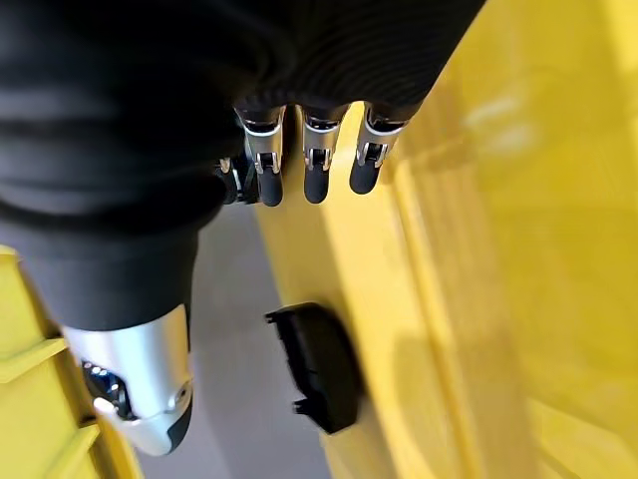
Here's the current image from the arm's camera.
Distance of pixel <425, 31> from the lens (mm)? About 65mm
Distance of pixel <492, 132> from the lens (mm)? About 197mm
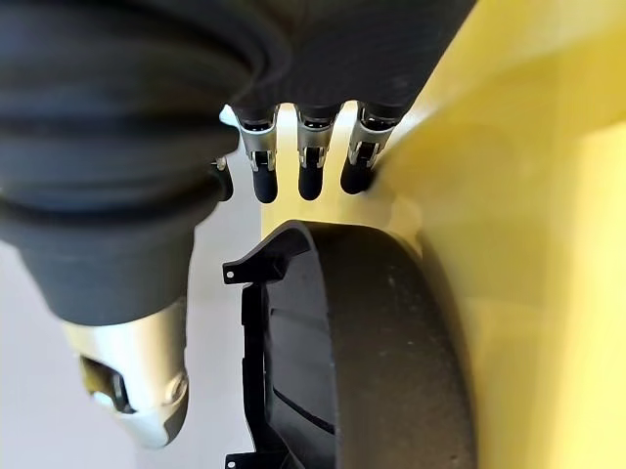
Distance of pixel <132, 200> from the lens (mm)? About 50mm
Distance of pixel <309, 184> from the lens (mm)? About 167mm
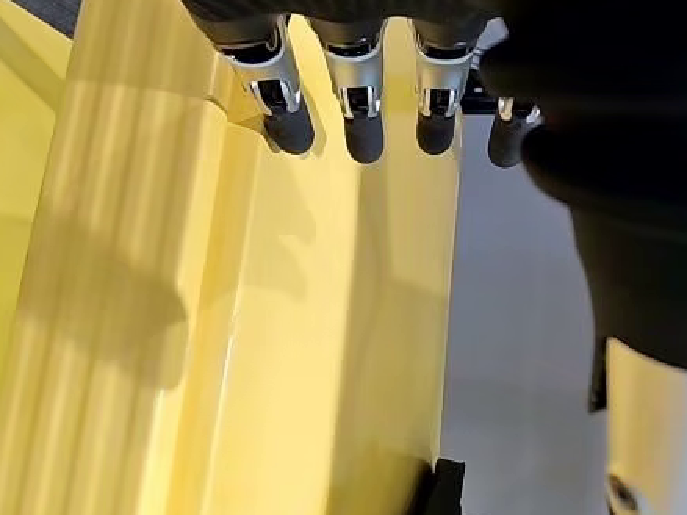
Distance of pixel <223, 507> from the lens (mm)? About 136mm
Distance of pixel <661, 295> from the lens (mm)? About 51mm
